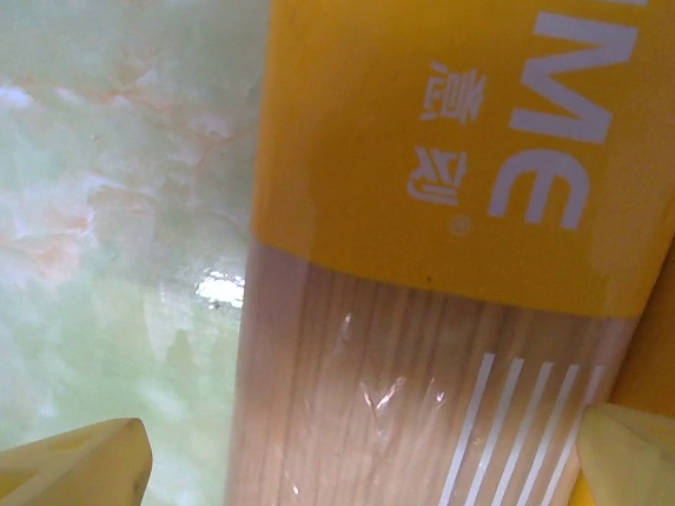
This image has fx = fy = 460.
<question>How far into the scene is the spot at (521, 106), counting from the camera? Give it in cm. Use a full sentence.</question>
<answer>Looking through the camera, the spot at (521, 106) is about 7.1 cm away.</answer>
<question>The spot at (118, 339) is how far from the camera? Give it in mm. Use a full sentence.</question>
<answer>Seen from the camera, the spot at (118, 339) lies at a depth of 140 mm.</answer>
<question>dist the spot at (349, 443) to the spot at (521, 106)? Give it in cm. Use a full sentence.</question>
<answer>The Euclidean distance from the spot at (349, 443) to the spot at (521, 106) measures 7.3 cm.</answer>
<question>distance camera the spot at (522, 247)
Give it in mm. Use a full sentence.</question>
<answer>Seen from the camera, the spot at (522, 247) lies at a depth of 78 mm.</answer>
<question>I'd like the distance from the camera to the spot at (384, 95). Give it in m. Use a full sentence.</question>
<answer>Relative to the camera, the spot at (384, 95) sits at a depth of 0.075 m.</answer>
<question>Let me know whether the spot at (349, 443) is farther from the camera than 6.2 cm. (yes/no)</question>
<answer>Yes.</answer>
